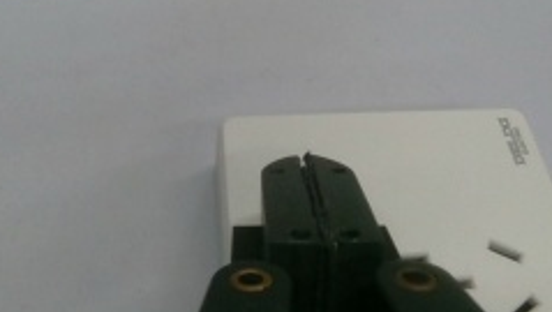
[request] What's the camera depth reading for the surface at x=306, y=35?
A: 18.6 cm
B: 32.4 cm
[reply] A
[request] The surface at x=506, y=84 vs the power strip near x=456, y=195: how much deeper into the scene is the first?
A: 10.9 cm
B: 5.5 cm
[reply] B
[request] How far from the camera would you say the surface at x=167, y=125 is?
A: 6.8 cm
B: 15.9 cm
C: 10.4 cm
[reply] B
